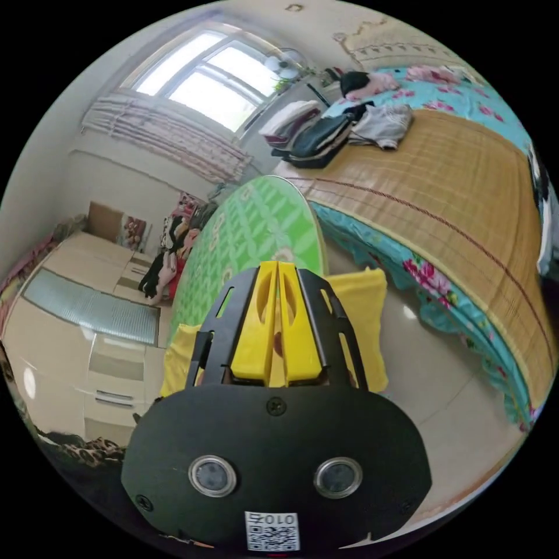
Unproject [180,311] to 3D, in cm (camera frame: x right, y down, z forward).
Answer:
(-63.9, 16.1, 91.9)

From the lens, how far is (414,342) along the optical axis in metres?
0.759

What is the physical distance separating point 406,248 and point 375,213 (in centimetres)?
20.7

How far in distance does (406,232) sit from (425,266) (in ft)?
0.469

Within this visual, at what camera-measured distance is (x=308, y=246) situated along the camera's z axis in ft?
0.916

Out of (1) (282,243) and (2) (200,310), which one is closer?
(1) (282,243)

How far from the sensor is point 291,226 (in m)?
0.332

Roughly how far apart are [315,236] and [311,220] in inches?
1.69

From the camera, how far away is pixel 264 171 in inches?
87.66

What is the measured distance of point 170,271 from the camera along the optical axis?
163.9cm

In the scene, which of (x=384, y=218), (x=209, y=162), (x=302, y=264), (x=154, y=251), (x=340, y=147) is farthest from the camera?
(x=154, y=251)

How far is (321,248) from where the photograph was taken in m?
0.261

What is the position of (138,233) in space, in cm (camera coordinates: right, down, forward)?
(-263.4, -97.8, 223.4)

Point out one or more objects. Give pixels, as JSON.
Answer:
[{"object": "green table", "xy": [262, 227]}, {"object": "yellow pants", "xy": [363, 314]}, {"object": "window", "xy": [204, 82]}, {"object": "bamboo mat", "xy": [454, 191]}]

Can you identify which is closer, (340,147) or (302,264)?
(302,264)

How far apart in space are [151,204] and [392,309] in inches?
140.40

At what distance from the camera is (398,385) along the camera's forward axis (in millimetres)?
744

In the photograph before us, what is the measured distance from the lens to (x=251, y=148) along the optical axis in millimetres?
1949
